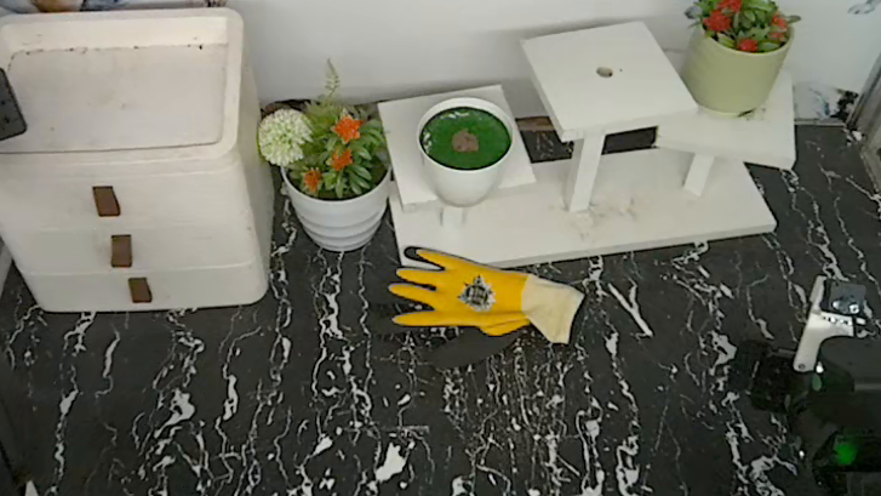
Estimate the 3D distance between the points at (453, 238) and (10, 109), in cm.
52.4
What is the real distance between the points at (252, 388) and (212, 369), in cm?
5.4
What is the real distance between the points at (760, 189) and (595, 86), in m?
0.339
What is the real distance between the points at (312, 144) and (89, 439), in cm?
40.0
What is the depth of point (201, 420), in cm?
97.1
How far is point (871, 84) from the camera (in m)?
1.218
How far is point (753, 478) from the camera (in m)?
0.924
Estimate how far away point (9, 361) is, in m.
1.023
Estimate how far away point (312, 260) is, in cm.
110.4
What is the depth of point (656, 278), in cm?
108.7
